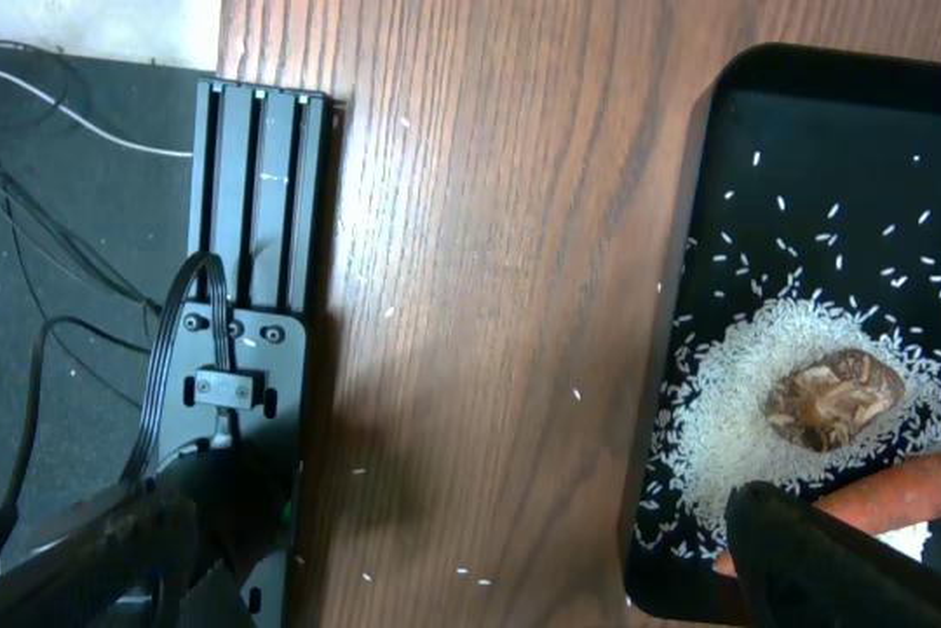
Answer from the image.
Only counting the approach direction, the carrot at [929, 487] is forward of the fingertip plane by 5.6in.
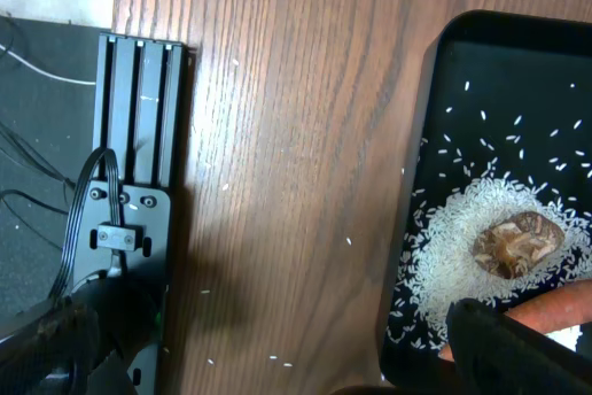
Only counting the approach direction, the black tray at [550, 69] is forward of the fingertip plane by 8.4in.
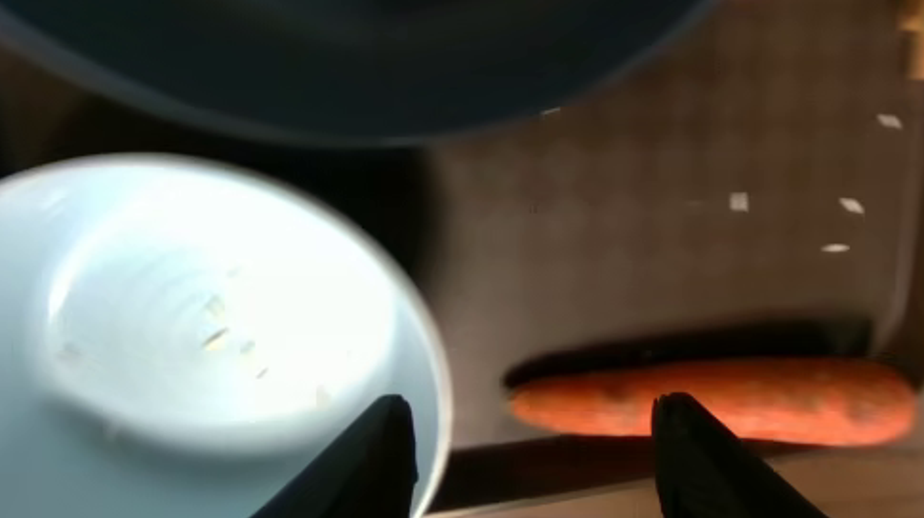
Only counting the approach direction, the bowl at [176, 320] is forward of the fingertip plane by 2.6in.
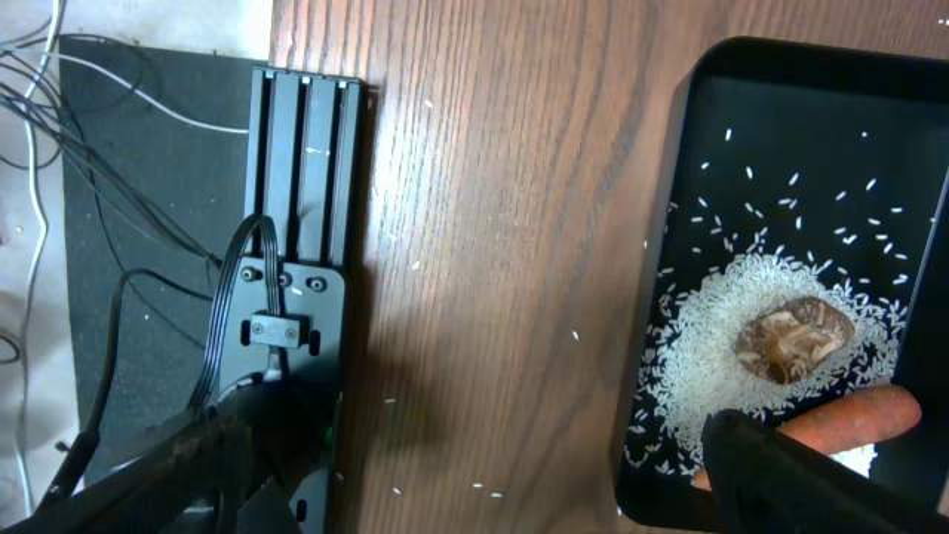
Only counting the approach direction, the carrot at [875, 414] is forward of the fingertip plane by 5.6in.
